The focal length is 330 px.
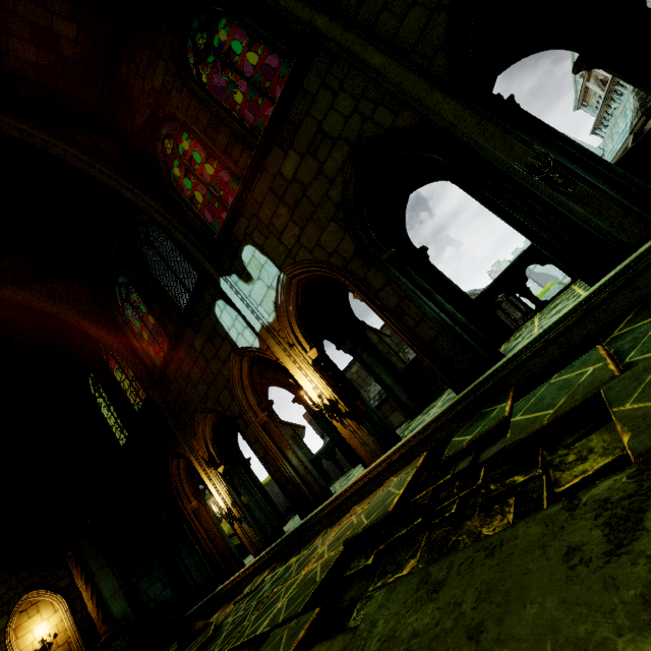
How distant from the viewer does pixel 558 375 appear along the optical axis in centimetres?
356

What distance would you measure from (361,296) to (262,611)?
5.82 m

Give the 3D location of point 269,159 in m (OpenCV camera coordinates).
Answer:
(-1.32, -3.88, 7.59)

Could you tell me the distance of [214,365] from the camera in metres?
9.96

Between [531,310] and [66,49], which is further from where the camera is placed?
[531,310]

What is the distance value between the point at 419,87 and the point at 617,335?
4.79m

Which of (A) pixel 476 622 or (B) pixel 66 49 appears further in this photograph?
(B) pixel 66 49

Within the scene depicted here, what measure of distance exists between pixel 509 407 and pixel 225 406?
26.6ft

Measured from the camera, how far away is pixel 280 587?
5770mm

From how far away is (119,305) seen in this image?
43.2 feet

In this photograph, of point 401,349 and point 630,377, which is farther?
point 401,349

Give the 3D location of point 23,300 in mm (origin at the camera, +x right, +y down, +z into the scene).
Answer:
(-10974, -907, 11844)

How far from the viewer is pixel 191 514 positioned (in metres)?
12.3

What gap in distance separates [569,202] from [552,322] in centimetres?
179

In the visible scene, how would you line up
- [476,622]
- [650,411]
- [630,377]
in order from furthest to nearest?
1. [630,377]
2. [650,411]
3. [476,622]

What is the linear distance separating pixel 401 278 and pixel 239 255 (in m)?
4.48

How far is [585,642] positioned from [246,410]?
9308 millimetres

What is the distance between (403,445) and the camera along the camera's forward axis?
596cm

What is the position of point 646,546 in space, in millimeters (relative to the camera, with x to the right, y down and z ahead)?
(1018, 702, 1032)

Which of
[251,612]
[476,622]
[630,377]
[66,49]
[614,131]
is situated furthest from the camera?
[614,131]

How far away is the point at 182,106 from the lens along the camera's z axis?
29.1 ft

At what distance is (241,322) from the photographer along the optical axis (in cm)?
900

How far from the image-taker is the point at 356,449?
736cm
